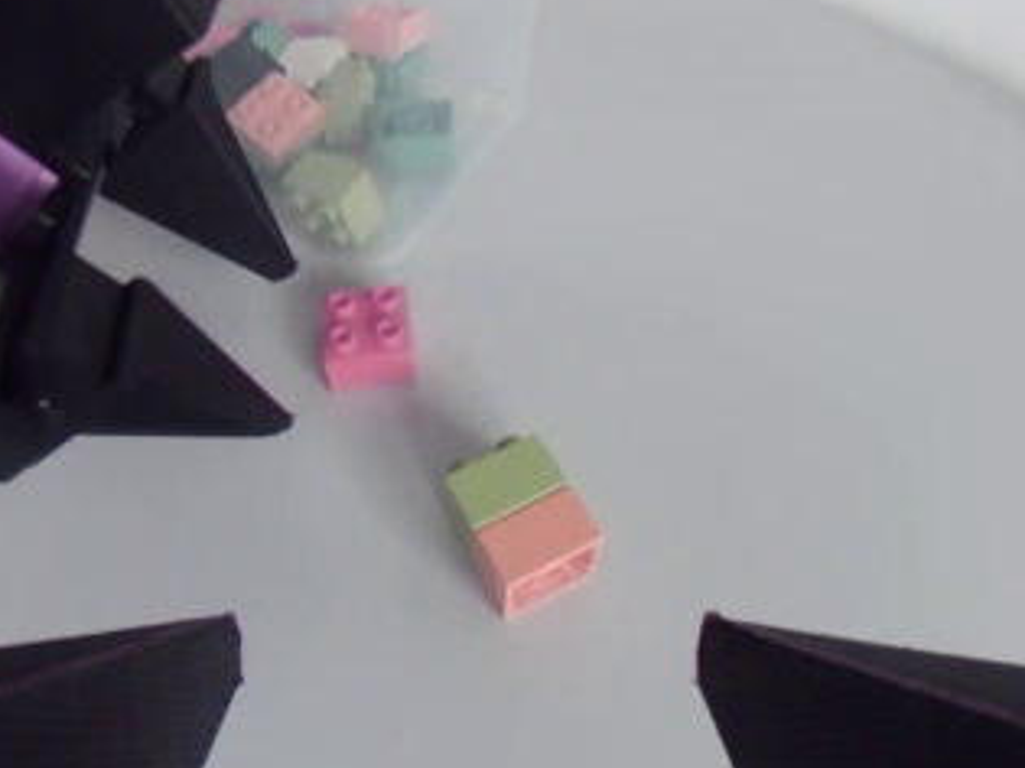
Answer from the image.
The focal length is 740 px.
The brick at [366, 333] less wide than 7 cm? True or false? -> true
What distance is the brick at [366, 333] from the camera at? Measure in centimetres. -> 25 cm
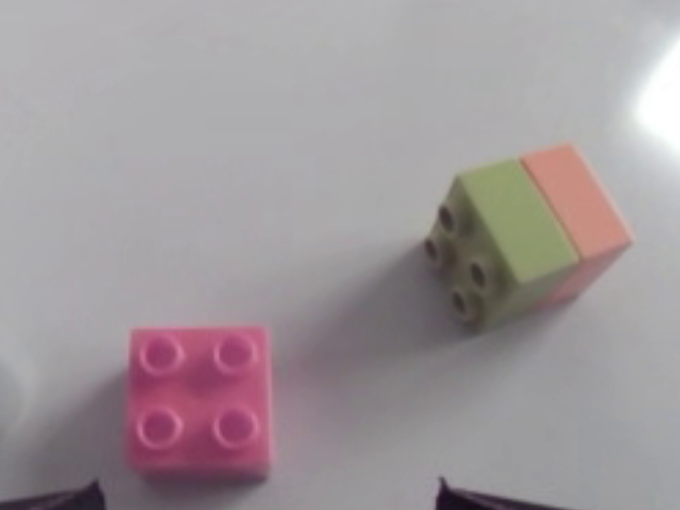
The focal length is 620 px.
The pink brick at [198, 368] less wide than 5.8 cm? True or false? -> true
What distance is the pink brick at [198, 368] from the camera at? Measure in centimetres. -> 13 cm
